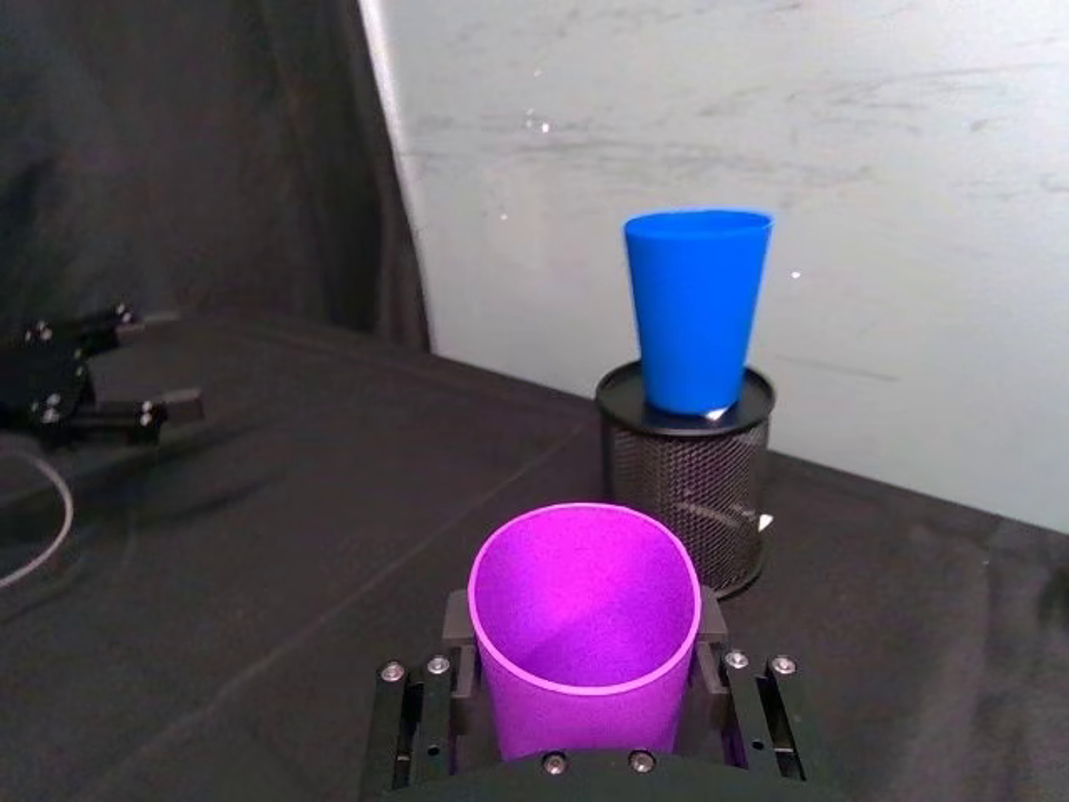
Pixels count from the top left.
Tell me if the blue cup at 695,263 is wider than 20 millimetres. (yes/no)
Yes.
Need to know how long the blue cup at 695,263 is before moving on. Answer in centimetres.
I'd put the blue cup at 695,263 at 9.7 centimetres.
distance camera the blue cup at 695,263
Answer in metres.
Approximately 0.260 metres.
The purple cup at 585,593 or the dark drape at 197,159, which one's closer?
The purple cup is closest.
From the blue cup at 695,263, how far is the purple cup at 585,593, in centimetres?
It comes to 14.5 centimetres.
